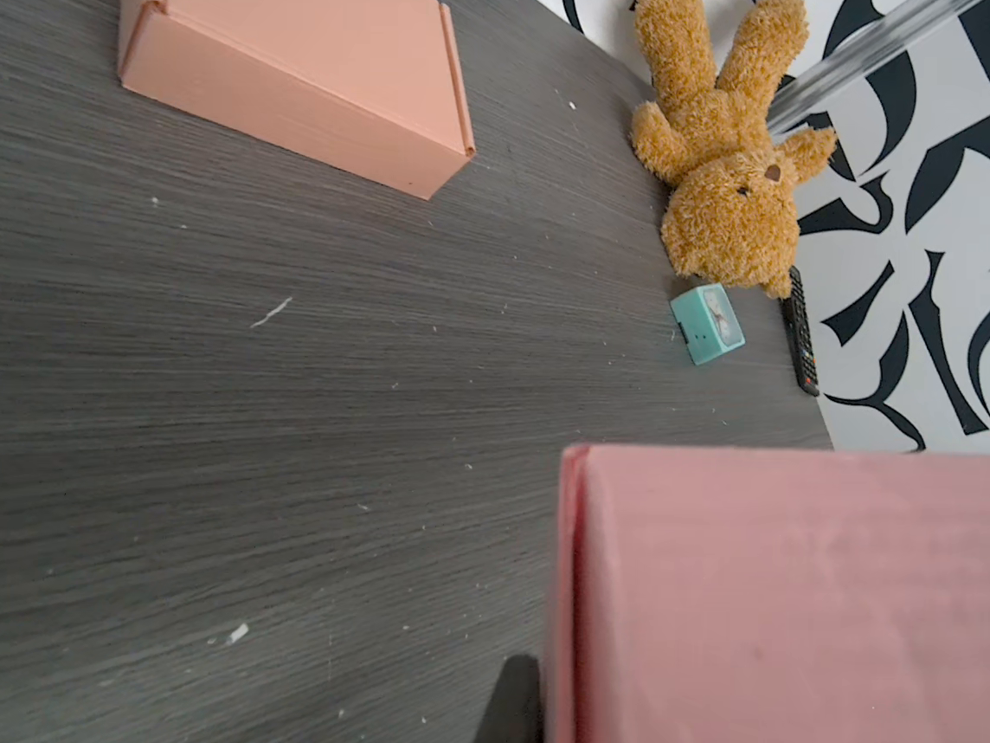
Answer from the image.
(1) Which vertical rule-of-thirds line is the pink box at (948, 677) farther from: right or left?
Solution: left
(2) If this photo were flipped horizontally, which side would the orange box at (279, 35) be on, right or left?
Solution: right
